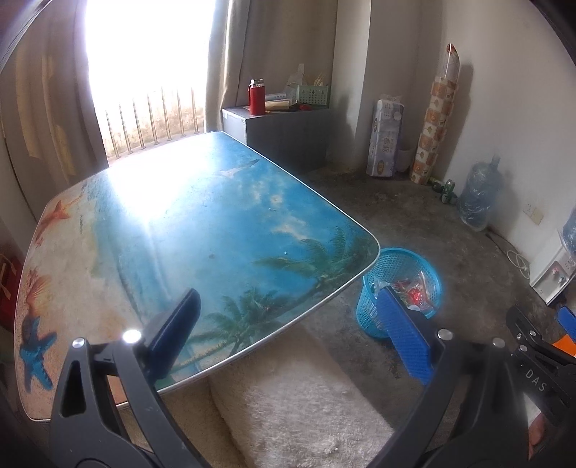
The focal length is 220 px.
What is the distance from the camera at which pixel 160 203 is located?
0.328 m

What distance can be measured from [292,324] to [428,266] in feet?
1.879

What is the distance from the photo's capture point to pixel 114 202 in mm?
330

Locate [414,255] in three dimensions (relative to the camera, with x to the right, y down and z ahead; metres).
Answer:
(0.390, 0.079, 0.615)

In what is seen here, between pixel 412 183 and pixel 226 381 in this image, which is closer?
pixel 226 381

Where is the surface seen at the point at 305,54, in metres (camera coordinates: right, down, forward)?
(0.097, -1.114, 1.088)

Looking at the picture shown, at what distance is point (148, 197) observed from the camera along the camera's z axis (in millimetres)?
343

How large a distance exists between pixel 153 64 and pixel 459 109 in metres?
2.540

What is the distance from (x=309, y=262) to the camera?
258mm

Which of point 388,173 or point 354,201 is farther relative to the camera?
point 388,173

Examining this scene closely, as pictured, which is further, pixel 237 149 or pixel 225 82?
pixel 225 82

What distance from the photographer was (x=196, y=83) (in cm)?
168.9

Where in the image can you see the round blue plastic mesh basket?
[371,313]

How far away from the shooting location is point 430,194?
1.313 meters

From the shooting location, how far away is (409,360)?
0.067m

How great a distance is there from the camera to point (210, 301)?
0.694 ft

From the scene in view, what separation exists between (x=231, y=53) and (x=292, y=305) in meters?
1.293

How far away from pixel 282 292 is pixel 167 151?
49.4 centimetres
